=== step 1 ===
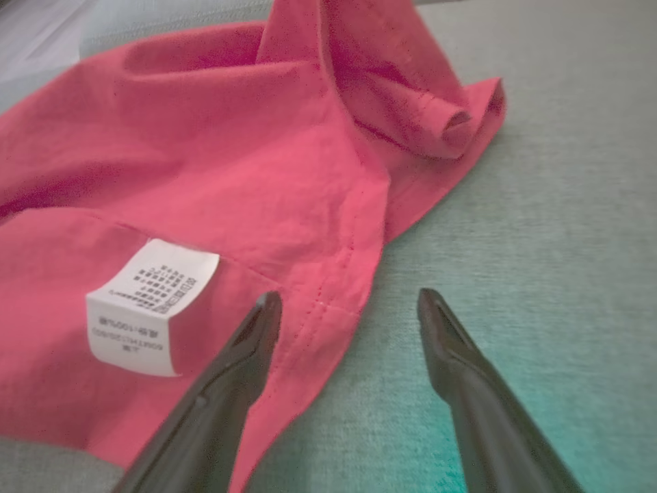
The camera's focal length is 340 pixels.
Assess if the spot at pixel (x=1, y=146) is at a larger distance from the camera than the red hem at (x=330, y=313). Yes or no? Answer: Yes
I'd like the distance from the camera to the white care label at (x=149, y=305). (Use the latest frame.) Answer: 101 millimetres
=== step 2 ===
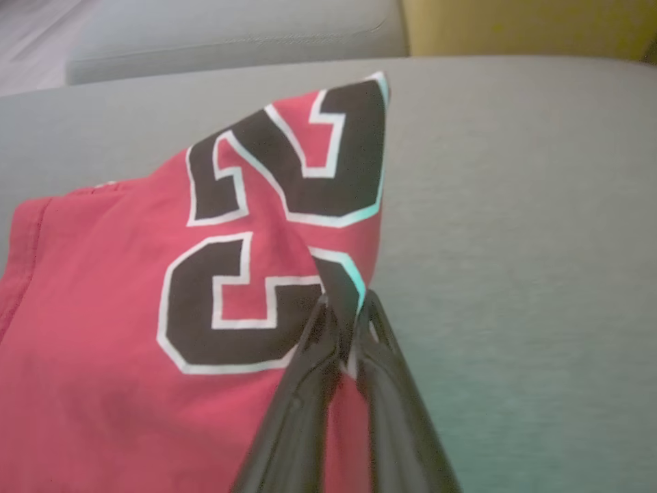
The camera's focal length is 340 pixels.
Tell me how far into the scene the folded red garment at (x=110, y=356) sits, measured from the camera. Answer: 159 millimetres
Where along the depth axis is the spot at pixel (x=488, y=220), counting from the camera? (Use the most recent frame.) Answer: 204 millimetres
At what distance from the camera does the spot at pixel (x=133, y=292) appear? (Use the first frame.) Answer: 104 millimetres
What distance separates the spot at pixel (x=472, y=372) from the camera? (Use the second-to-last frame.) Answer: 73 millimetres
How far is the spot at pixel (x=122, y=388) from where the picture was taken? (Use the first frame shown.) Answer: 117 millimetres
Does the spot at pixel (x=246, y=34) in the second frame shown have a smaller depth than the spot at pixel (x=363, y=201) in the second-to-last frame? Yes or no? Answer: No
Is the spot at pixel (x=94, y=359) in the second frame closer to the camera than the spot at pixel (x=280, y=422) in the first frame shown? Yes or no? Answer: No
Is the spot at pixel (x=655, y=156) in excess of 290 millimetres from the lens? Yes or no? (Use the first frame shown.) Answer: No
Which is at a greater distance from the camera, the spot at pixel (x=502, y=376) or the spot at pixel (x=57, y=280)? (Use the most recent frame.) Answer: The spot at pixel (x=57, y=280)
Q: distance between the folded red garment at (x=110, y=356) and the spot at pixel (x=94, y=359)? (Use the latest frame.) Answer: 9 millimetres
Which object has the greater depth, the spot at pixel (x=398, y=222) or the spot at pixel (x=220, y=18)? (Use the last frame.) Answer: The spot at pixel (x=220, y=18)
